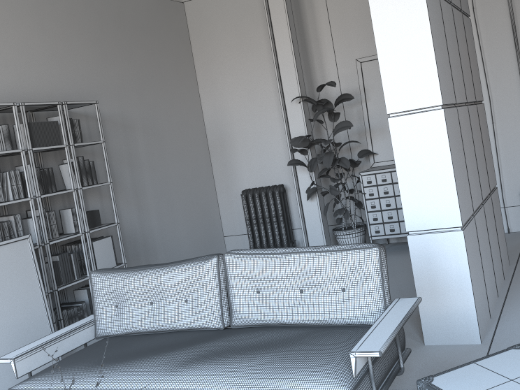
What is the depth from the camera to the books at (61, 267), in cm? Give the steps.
Opposite edges: (59, 254), (66, 284)
Real size parallel to the image plane ≈ 29.2 cm
Size in the image = √((66 - 59)² + (284 - 254)²) = 31 px
Focal length ≈ 620 px
Distance from the camera = focal length · real size / size in the image = 620 · 29.2 / 31 = 584.0 cm
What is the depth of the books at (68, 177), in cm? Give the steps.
Opposite edges: (63, 162), (72, 188)
Real size parallel to the image plane ≈ 26.7 cm
Size in the image = √((72 - 63)² + (188 - 162)²) = 28 px
Distance from the camera = focal length · real size / size in the image = 620 · 26.7 / 28 = 591.2 cm
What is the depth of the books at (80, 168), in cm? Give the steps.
Opposite edges: (77, 156), (85, 186)
Real size parallel to the image plane ≈ 30.6 cm
Size in the image = √((85 - 77)² + (186 - 156)²) = 31 px
Distance from the camera = focal length · real size / size in the image = 620 · 30.6 / 31 = 612.0 cm
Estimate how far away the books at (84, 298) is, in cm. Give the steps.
Opposite edges: (80, 287), (86, 316)
Real size parallel to the image plane ≈ 29.0 cm
Size in the image = √((86 - 80)² + (316 - 287)²) = 30 px
Distance from the camera = focal length · real size / size in the image = 620 · 29.0 / 30 = 599.3 cm
